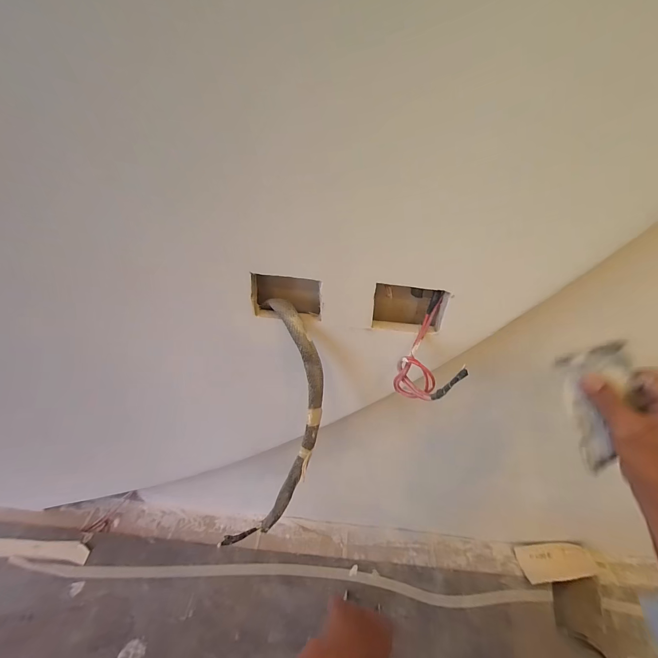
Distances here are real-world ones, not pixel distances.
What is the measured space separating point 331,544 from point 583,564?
56.2 centimetres

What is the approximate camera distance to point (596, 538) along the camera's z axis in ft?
2.289

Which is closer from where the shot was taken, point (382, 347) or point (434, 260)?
point (382, 347)

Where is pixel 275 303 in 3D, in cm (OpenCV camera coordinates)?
(-6.3, -3.0, 35.3)

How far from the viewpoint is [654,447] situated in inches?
10.79

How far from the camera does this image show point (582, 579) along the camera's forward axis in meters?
0.666

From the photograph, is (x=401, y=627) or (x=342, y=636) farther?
(x=401, y=627)

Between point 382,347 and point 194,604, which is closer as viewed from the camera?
point 382,347

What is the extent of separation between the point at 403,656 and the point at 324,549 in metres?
0.225

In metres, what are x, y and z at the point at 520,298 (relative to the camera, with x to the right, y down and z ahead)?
(0.296, -0.048, 0.470)

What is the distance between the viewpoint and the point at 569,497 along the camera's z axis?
0.729 metres

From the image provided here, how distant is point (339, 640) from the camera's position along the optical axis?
1.021 feet

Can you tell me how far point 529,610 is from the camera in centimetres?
63.2

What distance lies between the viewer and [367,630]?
33.5 cm

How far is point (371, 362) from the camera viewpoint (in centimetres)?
40.5

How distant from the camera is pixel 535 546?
718mm

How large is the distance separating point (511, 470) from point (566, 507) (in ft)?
1.113

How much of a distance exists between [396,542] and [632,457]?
59.6cm

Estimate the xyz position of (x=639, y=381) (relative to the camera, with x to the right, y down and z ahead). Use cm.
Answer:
(30.5, 5.2, 29.9)

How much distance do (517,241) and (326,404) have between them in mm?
384

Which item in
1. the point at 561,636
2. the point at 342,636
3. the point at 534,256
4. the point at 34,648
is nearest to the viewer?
the point at 342,636

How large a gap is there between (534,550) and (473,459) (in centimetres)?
38.9

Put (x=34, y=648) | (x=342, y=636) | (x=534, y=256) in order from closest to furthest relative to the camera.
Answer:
1. (x=342, y=636)
2. (x=534, y=256)
3. (x=34, y=648)
